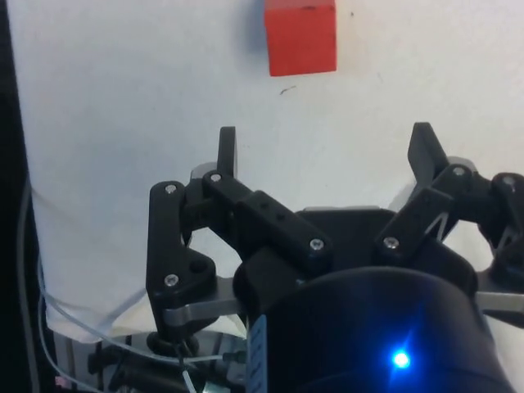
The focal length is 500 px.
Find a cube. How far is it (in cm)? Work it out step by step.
Location: (300, 37)
Opposite edges: (267, 38), (336, 36)
Apparent size = √((336 − 267)² + (38 − 36)²) = 69 px
Real size ≈ 4.8 cm
Distance from the camera = focal length × real size ÷ apparent size = 500 × 4.8 ÷ 69 = 34.8 cm
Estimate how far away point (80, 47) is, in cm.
41.4
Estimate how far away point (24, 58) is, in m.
0.42
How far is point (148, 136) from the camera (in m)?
0.47
